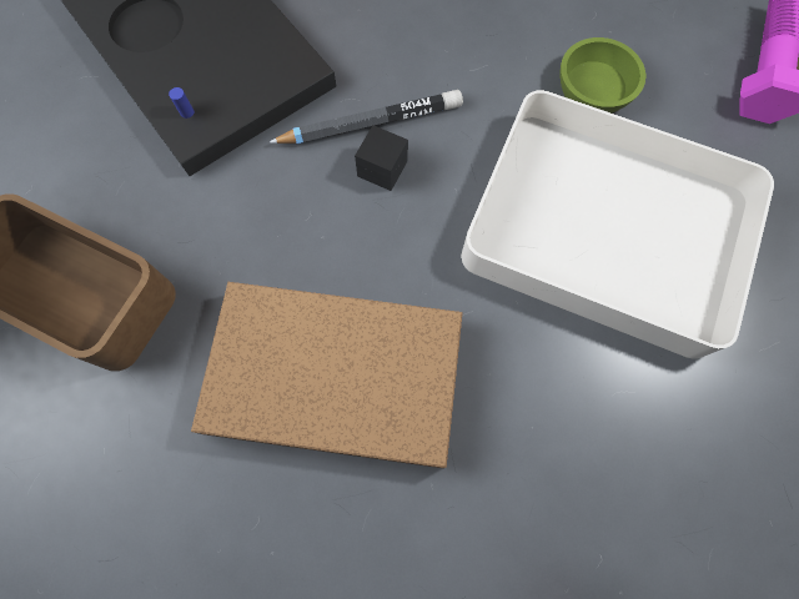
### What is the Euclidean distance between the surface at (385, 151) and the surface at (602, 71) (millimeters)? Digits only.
152

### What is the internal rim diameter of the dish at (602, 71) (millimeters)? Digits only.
43

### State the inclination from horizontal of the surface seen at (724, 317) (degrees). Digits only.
90

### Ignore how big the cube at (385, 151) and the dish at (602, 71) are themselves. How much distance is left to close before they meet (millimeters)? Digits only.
102

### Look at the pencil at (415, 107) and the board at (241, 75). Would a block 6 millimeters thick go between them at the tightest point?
yes

